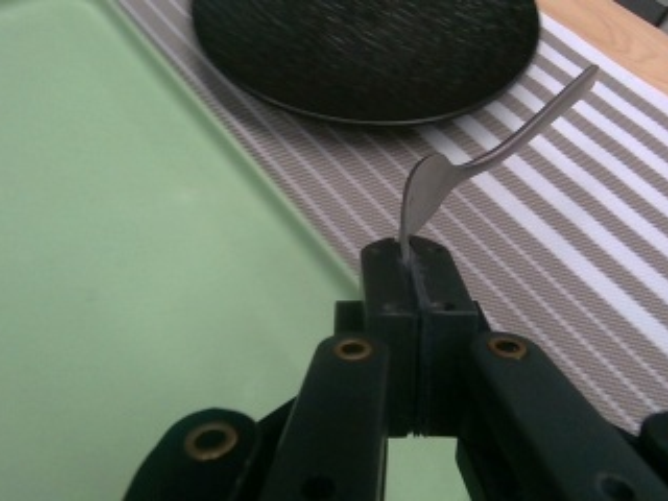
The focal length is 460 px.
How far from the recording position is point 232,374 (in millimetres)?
180

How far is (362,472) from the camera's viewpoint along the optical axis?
4.9 centimetres

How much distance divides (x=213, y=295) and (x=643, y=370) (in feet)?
0.612

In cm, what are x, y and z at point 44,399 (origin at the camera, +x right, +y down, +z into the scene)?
(-10.8, 5.6, 17.6)

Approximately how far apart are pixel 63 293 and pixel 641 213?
276 mm

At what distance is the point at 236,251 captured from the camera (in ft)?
0.676

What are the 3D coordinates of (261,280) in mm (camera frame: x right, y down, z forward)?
(-31, 13, 199)

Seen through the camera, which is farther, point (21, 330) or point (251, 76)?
point (251, 76)

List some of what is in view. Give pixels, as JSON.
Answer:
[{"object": "metal utensil", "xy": [487, 157]}]

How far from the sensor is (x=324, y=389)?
6.3cm

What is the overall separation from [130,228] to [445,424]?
178 mm

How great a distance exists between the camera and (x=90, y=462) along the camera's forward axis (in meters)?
0.166

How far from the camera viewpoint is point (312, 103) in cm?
23.5

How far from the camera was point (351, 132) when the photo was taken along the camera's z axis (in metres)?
0.245

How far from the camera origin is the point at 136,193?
0.221 meters

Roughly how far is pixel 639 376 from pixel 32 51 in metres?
0.354

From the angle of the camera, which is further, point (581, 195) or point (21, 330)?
point (581, 195)

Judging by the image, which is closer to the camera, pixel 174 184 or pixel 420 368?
pixel 420 368
